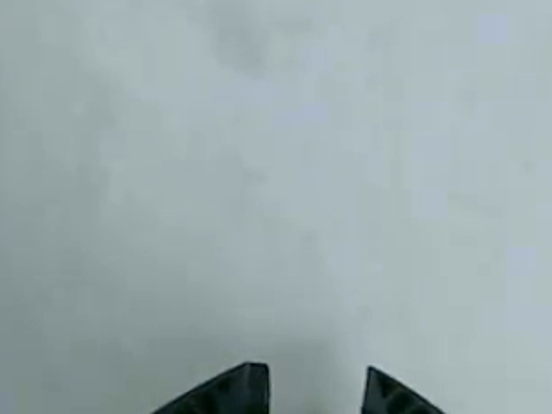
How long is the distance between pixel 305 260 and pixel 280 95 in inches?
1.22

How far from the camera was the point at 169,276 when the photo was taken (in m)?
0.151

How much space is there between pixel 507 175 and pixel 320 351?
0.047 m

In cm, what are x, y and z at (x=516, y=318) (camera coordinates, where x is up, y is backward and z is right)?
(-2.0, -14.6, 4.4)

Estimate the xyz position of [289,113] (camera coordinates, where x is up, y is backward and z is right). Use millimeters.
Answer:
(17, -154, 3)

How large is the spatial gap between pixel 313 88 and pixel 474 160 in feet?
0.108

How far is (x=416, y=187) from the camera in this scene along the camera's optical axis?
0.151m

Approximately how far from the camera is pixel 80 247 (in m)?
0.152

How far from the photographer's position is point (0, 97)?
0.155 meters

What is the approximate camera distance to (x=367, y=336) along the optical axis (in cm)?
14.8

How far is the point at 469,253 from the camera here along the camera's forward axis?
5.85 inches

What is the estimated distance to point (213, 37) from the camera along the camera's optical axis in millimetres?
156

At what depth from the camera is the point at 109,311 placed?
0.151 m

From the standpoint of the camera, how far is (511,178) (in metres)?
0.150

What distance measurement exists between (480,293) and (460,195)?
0.018 meters

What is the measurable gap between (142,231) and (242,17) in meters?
0.044

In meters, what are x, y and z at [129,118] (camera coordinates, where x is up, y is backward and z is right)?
(0.016, -0.154, -0.027)
